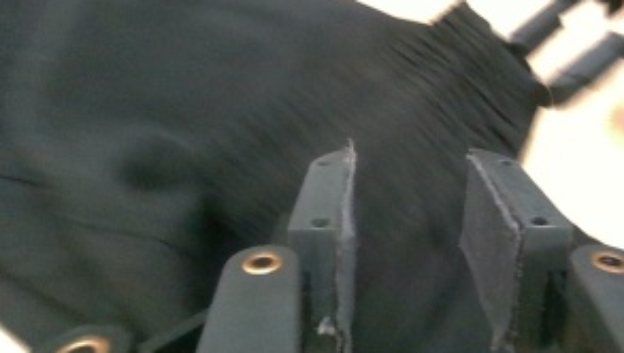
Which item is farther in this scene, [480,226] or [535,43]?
[535,43]

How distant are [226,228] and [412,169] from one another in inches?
3.98

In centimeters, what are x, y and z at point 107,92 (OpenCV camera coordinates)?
(-10.8, -4.5, 25.8)

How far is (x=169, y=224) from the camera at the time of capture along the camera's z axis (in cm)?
21.6

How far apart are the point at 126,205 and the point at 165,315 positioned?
5.5 centimetres

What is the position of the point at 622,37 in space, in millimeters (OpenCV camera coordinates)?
(138, -62, 188)

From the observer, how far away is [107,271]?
0.665 feet

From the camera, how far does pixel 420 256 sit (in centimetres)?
22.4

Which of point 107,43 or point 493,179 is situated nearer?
point 493,179

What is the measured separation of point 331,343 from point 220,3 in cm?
27.7

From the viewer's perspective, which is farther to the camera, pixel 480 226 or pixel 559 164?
pixel 559 164

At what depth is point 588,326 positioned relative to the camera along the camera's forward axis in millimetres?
58

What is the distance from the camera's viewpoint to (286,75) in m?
0.28

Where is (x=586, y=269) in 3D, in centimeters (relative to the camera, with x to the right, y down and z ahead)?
(4.0, 1.4, 6.4)

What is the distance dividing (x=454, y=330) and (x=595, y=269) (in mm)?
158

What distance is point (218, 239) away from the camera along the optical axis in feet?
0.73

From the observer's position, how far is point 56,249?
0.21 metres

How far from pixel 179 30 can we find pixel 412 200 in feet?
0.58

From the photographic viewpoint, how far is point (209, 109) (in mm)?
261

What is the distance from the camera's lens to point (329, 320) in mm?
80

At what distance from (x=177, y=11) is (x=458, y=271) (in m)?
0.23
